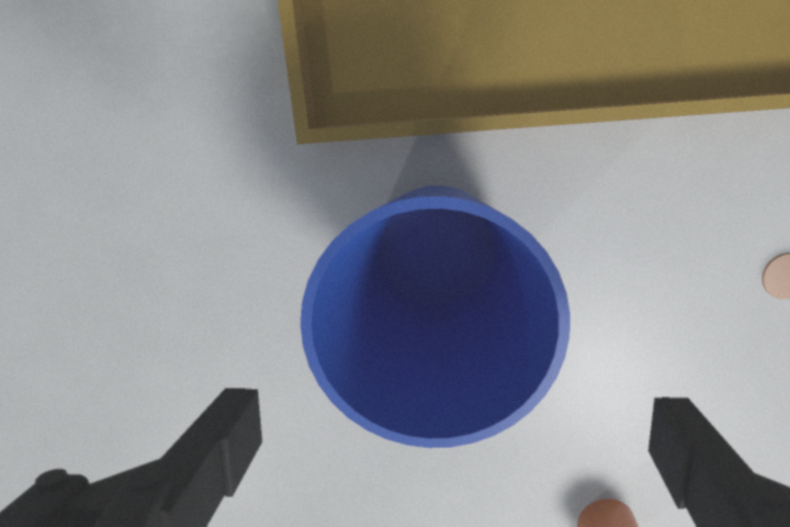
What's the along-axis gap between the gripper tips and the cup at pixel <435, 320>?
Close to 9.6 centimeters.
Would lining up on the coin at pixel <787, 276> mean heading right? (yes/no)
Yes.
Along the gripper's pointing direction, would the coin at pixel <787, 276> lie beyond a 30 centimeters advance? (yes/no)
No.
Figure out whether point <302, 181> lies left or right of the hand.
left
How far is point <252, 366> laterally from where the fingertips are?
Looks like 8.4 centimeters to the left.
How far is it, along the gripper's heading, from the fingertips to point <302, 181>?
11.1 centimeters.
